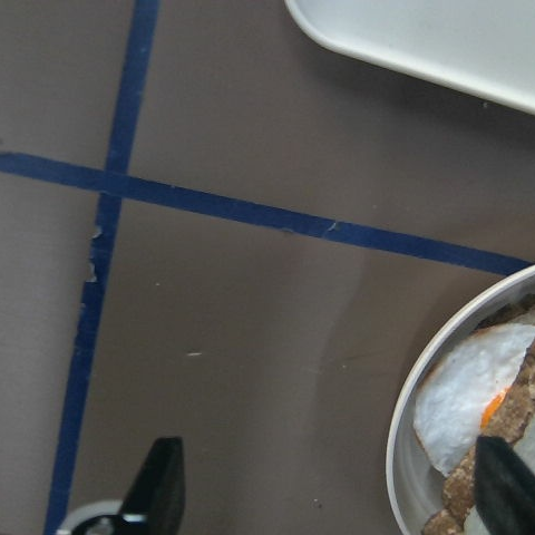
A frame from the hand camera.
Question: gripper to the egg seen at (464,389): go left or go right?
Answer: Right

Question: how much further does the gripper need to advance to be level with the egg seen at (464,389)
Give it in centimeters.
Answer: About 7 centimeters

